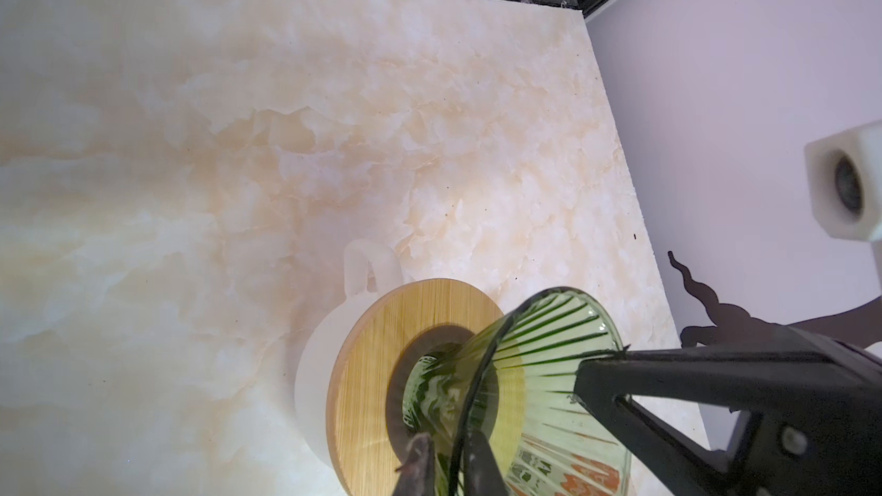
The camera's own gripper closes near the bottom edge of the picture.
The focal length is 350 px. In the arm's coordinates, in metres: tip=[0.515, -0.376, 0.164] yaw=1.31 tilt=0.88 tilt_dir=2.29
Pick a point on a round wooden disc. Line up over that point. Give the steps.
Round wooden disc: at (428, 304)
Going straight down, the gripper lands at: (370, 425)
Gap right in the image ≈ 0.025 m
Gap up in the image ≈ 0.044 m
Image right, in the arm's axes = (cos(yaw), sin(yaw)) = (cos(1.31), sin(1.31)) = (0.258, 0.966)
Image up, in the arm's axes = (-sin(yaw), cos(yaw)) = (-0.966, 0.258)
Move = gap right × image right + gap up × image up = 0.025 × (0.258, 0.966) + 0.044 × (-0.966, 0.258) = (-0.036, 0.036) m
Goal = tip + move = (0.515, -0.376) + (-0.036, 0.036) = (0.479, -0.340) m
Distance to move = √((-0.036)² + 0.036²) = 0.051 m
Lined up before the move (within 0.02 m)? 0.051 ≥ 0.02, so no
